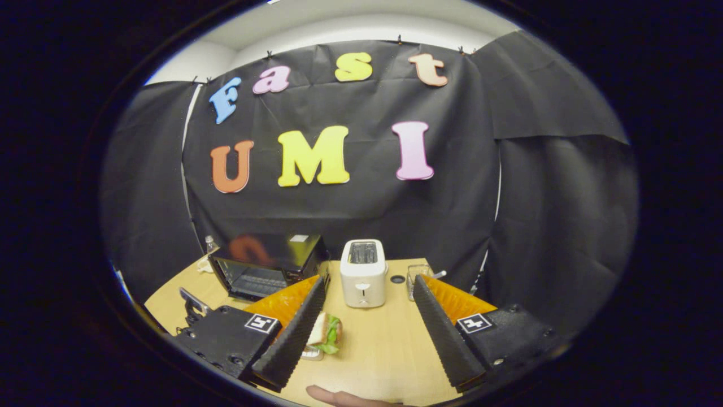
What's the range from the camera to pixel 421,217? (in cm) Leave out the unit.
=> 83.4
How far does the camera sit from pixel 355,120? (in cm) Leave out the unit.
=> 74.0
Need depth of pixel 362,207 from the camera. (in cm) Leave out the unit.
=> 83.2
